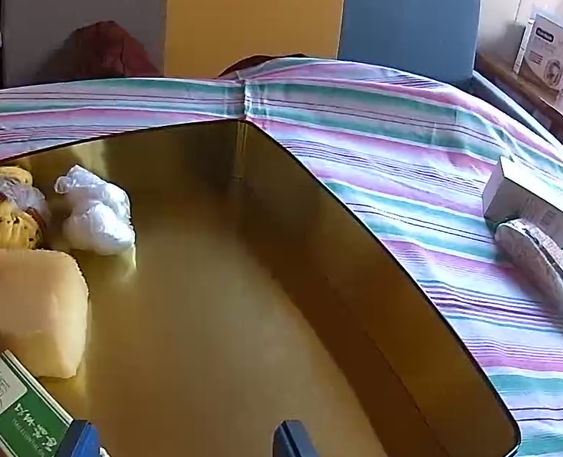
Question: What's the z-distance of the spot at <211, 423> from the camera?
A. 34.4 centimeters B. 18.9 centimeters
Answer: B

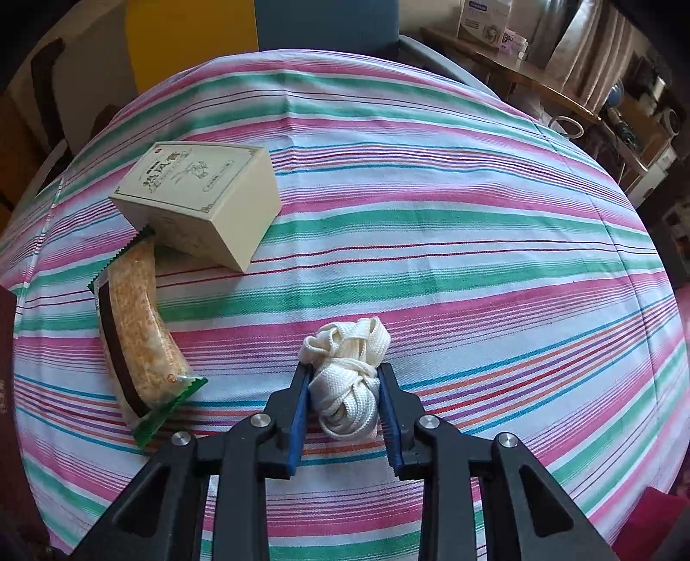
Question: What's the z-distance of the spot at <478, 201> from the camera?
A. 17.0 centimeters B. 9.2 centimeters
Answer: A

